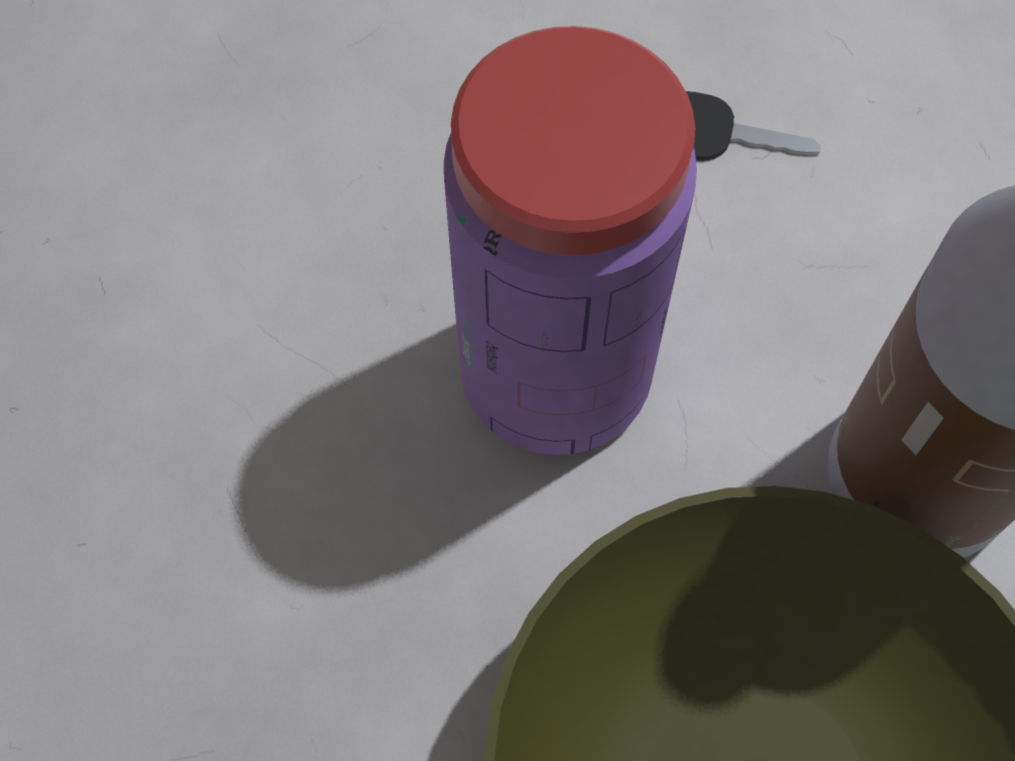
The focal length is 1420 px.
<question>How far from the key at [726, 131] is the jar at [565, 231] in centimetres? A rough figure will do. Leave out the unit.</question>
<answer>20</answer>
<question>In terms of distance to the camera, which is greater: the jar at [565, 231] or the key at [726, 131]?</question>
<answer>key</answer>
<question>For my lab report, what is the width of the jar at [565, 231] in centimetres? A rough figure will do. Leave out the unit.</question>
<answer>6</answer>
